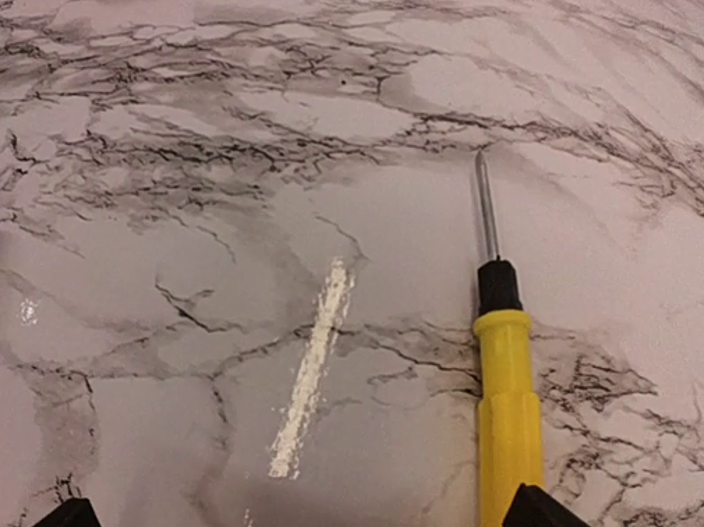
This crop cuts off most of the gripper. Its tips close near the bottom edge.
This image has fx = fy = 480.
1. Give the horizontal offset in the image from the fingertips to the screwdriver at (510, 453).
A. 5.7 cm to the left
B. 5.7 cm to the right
B.
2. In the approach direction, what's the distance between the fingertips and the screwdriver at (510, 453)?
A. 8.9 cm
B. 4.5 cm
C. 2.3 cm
C.
